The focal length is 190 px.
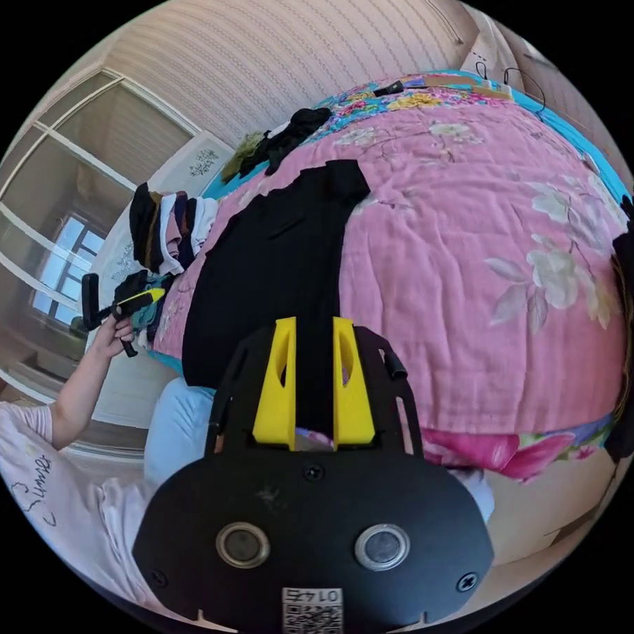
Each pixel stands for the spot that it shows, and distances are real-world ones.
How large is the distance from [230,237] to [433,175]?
0.534 meters

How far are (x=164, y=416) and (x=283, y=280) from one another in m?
0.477

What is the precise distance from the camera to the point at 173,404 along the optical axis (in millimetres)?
410

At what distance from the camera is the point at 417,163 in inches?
10.88

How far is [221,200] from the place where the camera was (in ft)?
2.900

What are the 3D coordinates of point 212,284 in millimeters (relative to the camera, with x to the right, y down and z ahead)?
(-268, -84, 450)

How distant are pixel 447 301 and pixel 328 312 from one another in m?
0.142

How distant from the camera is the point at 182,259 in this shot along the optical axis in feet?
2.175

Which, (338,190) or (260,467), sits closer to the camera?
(260,467)

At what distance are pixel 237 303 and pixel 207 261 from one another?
28.0cm

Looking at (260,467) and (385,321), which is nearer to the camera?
(260,467)

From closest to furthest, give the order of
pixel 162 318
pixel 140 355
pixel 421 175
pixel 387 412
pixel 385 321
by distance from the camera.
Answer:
pixel 387 412 < pixel 385 321 < pixel 421 175 < pixel 162 318 < pixel 140 355

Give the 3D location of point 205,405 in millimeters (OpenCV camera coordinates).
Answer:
(-326, 256, 476)

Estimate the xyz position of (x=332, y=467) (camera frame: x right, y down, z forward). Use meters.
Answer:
(0.004, 0.042, 0.044)

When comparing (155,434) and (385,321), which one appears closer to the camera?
(385,321)

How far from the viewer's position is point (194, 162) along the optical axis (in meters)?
1.178

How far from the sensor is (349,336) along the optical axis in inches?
3.97

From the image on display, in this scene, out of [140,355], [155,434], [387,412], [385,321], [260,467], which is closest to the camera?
[260,467]

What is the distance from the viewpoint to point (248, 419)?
0.062 meters

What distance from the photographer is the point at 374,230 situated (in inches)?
10.36

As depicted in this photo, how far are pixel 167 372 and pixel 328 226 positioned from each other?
5.617 feet

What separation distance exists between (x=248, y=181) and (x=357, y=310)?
2.903 feet

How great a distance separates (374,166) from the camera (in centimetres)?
33.2
